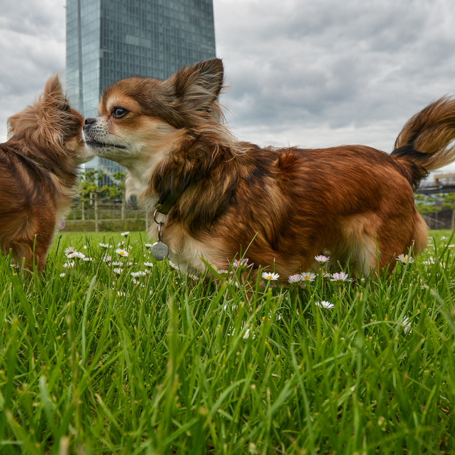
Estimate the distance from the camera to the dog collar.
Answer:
556 mm
